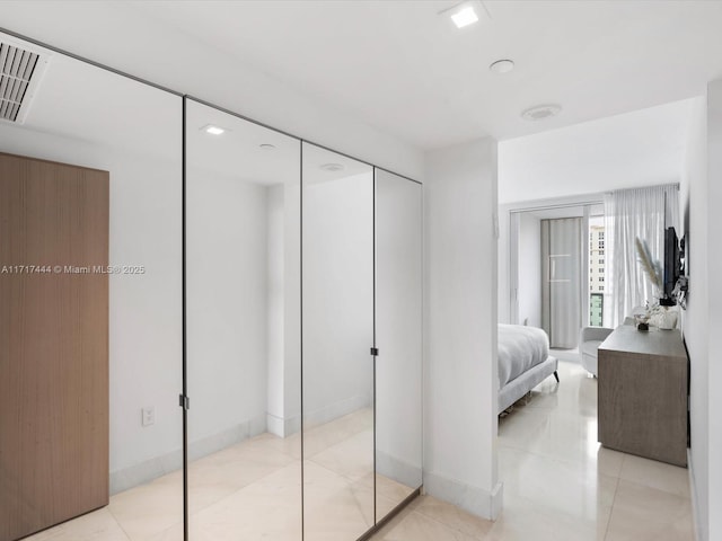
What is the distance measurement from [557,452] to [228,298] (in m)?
3.08

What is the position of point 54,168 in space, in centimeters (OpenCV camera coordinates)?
(-83, -28, 108)

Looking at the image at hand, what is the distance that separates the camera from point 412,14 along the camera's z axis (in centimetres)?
129

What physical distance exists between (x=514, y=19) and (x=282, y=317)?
138 cm

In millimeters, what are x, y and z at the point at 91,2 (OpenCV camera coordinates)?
(-773, -770, 1145)

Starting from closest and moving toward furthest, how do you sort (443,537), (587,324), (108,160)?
(108,160), (443,537), (587,324)

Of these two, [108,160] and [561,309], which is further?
[561,309]

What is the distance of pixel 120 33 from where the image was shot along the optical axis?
1208 mm

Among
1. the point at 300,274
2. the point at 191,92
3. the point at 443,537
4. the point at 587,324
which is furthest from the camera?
the point at 587,324

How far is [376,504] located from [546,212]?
578cm

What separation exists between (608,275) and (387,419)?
504 cm

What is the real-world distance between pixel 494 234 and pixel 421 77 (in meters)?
1.10

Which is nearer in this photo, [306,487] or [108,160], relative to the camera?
[108,160]

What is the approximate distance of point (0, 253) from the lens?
991mm

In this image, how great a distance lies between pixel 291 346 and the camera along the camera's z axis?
1.74 m

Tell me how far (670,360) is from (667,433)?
565 mm

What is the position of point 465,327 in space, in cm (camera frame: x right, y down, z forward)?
(65, 35, 246)

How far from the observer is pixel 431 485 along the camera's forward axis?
260cm

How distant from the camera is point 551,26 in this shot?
1.32 meters

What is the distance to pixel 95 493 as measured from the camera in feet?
3.87

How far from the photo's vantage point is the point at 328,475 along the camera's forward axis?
1.93 m

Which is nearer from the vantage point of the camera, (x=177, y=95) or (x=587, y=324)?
(x=177, y=95)

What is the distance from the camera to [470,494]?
2.44 meters
